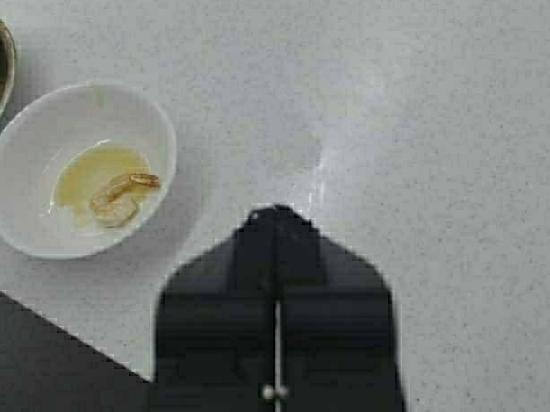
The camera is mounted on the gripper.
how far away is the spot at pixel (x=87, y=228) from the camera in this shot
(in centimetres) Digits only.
43.7
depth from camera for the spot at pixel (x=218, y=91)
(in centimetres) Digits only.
48.9
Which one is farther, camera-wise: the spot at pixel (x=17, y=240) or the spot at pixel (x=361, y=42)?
spot at pixel (x=361, y=42)
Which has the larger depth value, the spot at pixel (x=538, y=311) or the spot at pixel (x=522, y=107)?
spot at pixel (x=522, y=107)
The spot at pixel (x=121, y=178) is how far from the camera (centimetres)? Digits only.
44.2
